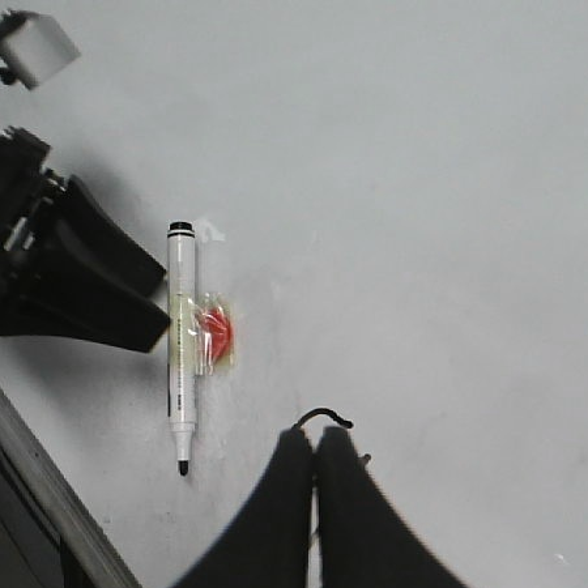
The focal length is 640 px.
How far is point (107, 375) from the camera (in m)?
0.389
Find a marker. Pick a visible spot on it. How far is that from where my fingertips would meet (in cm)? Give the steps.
Where the fingertips would meet: at (321, 473), depth ≈ 11.7 cm
Marker: at (183, 345), depth ≈ 35.5 cm
Forward = object depth − fingertip depth = 35.5 − 11.7 = 23.8 cm
Right of the fingertips ≈ -7.5 cm
Down from the fingertips ≈ -0.6 cm
Straight-line distance = √(forward² + right² + down²) = √(23.8² + (-7.5)² + (-0.6)²) = 25.0 cm
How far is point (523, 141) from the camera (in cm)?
32.1
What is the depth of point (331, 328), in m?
0.341
